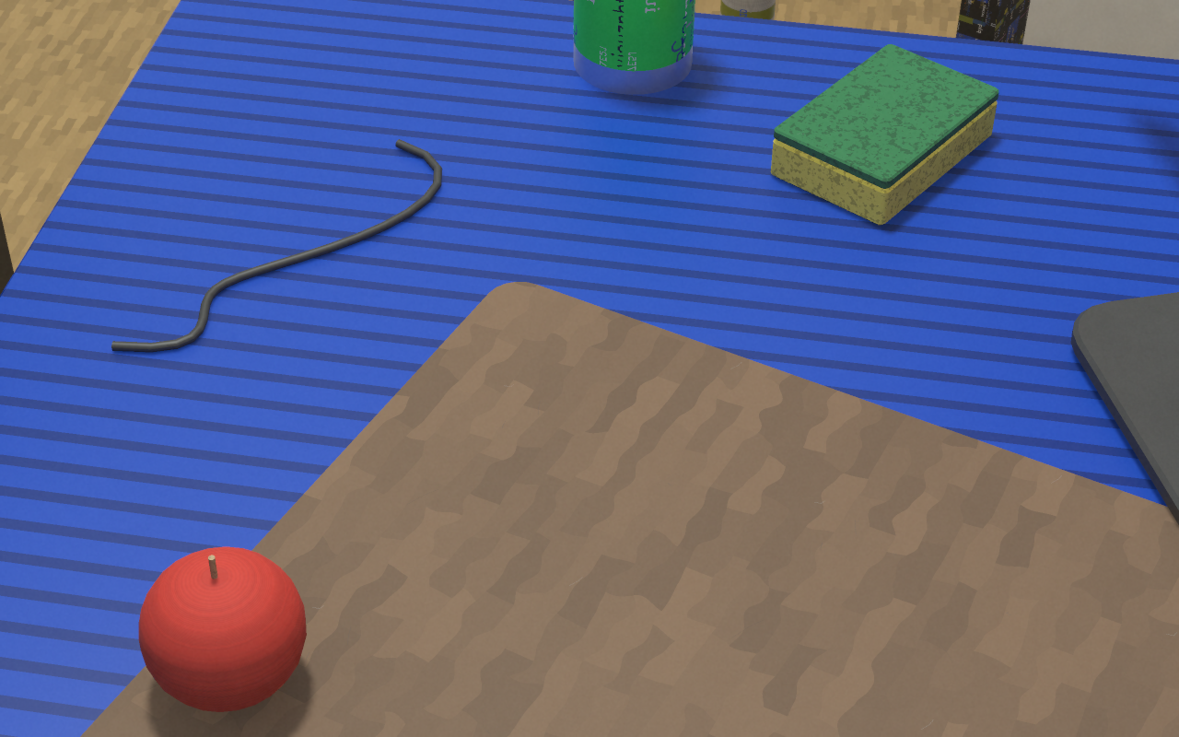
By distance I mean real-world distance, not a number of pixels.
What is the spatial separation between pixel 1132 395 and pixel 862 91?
237 millimetres

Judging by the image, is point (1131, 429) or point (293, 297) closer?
point (1131, 429)

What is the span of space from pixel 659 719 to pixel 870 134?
0.37m

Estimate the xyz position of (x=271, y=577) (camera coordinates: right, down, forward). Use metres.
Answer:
(-0.118, 0.078, 0.755)

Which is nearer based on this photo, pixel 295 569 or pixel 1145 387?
pixel 295 569

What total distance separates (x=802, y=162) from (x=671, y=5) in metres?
0.12

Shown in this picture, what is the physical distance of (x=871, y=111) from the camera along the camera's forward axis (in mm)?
1035

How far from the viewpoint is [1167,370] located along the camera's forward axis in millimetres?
911

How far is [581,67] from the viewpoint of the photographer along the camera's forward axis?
110.4cm

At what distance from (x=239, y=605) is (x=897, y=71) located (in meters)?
0.50

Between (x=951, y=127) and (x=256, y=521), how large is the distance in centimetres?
41.1

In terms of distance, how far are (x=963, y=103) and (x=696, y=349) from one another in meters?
0.22

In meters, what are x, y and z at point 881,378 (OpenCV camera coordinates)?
(0.133, 0.004, 0.925)

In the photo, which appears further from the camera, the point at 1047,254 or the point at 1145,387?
the point at 1047,254

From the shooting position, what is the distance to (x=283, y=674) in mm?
755

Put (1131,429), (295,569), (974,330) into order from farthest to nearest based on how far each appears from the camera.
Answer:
(974,330)
(1131,429)
(295,569)

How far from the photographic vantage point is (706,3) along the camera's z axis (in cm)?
279.4

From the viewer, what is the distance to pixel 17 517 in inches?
33.56

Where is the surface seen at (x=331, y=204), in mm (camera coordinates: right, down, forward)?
(-130, -83, 1019)

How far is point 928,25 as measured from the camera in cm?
275.7

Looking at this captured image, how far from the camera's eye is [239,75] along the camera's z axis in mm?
1106

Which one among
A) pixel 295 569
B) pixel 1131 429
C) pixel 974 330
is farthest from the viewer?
pixel 974 330

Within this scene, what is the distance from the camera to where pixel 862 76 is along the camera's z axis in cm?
105.9
